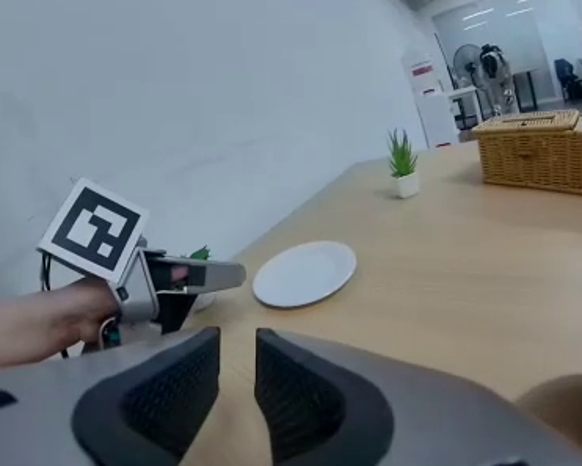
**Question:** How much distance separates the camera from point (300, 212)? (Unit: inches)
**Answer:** 24.8 inches

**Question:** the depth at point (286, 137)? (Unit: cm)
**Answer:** 69.8 centimeters

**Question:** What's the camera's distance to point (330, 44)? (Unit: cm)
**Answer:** 95.2 centimeters

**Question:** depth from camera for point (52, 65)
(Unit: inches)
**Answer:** 9.6 inches

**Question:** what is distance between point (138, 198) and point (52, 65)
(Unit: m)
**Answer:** 0.336 meters

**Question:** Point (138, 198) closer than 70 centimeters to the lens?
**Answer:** yes

